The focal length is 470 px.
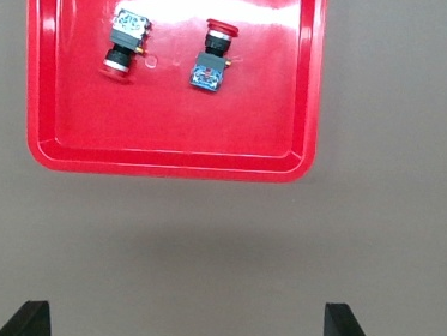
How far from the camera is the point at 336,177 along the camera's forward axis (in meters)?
0.568

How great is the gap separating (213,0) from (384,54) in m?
0.210

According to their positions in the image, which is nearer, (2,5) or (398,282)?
(2,5)

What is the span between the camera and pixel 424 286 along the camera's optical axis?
59.5 centimetres

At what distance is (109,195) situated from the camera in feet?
1.865

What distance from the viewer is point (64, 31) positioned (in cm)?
53.0

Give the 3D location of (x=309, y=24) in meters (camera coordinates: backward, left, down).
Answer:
(-0.519, -0.098, -0.163)

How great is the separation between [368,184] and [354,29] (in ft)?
0.611

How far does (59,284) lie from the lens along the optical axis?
59.0 cm

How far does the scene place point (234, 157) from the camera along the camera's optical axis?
55.8cm

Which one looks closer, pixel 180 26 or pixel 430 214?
pixel 180 26

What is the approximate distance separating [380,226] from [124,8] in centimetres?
40.0

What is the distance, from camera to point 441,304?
1.970 ft

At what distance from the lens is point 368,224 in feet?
1.902

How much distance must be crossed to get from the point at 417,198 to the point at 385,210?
0.138ft

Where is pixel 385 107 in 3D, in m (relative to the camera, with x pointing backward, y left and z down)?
(-0.552, -0.193, -0.073)
